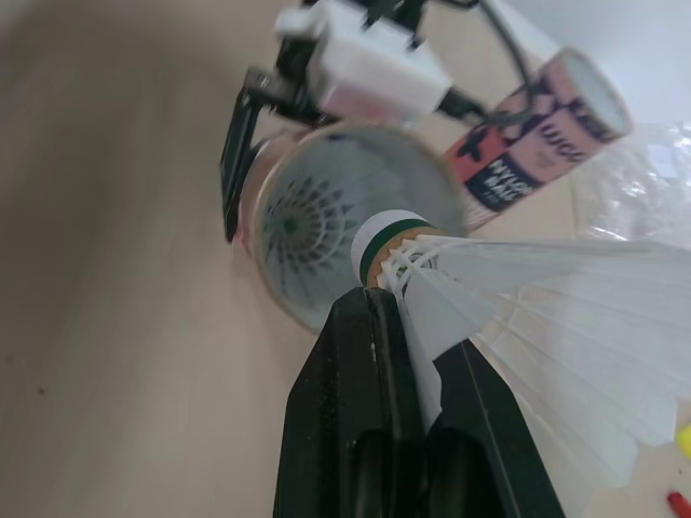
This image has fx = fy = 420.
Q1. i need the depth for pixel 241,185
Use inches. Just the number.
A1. 7.7

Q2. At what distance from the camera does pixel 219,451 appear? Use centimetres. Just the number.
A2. 19.5

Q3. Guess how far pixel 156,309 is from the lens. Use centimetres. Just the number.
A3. 20.5

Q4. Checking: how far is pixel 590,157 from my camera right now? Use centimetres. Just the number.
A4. 26.5

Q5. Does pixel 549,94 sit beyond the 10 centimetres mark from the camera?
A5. yes

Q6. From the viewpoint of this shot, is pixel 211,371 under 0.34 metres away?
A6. yes

